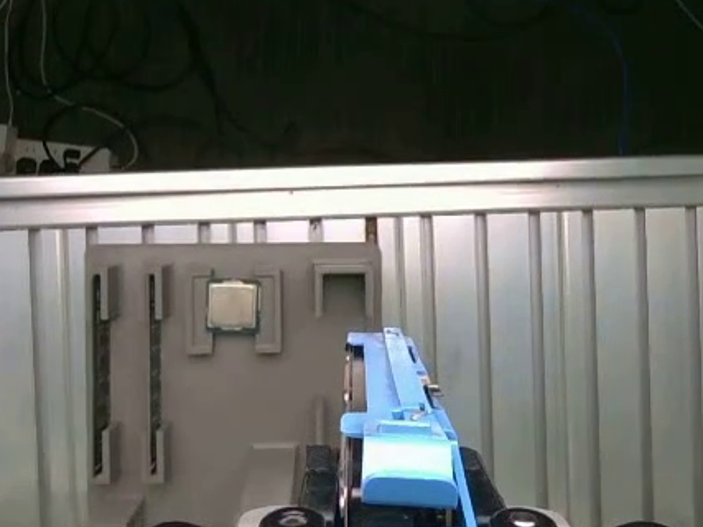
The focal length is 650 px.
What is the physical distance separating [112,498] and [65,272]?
16.0cm

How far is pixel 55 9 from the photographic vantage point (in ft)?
4.125

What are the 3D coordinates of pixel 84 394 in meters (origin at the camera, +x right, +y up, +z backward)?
(-0.190, -0.093, -0.471)

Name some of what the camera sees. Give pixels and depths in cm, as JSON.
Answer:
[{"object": "ribbed table", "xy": [623, 364], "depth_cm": 48.6}, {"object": "disk", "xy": [389, 376], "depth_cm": 18.9}]

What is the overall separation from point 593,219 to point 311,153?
874 millimetres

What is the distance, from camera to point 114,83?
1271 mm

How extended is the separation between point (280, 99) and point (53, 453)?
0.934 meters

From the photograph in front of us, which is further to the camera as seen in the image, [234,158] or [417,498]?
[234,158]

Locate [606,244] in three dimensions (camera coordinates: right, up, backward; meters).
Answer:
(0.189, 0.014, -0.480)

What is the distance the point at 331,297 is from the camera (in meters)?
0.464

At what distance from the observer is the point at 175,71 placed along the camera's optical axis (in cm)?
127.1

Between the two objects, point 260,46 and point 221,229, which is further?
point 260,46

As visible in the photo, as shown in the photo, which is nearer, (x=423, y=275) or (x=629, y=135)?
(x=423, y=275)

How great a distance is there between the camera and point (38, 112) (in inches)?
50.08

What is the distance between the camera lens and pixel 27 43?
126.2 centimetres

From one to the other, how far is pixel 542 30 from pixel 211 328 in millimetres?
1100

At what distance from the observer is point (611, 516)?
492 mm

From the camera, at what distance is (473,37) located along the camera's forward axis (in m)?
1.288
